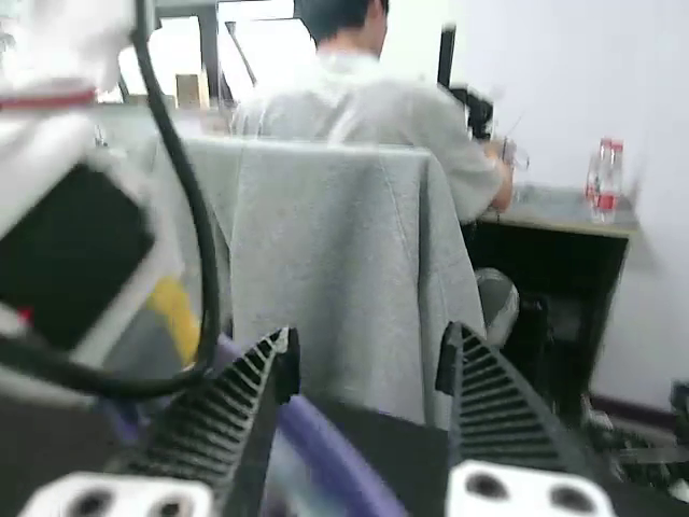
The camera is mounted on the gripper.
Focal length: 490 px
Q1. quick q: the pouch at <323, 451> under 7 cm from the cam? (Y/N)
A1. N.

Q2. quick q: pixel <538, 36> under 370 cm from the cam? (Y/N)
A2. Y.

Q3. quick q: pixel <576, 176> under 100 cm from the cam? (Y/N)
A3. N.

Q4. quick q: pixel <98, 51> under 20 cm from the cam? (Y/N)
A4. Y.

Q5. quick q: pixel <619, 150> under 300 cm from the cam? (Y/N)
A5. Y.

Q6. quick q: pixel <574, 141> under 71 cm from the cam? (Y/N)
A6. N.

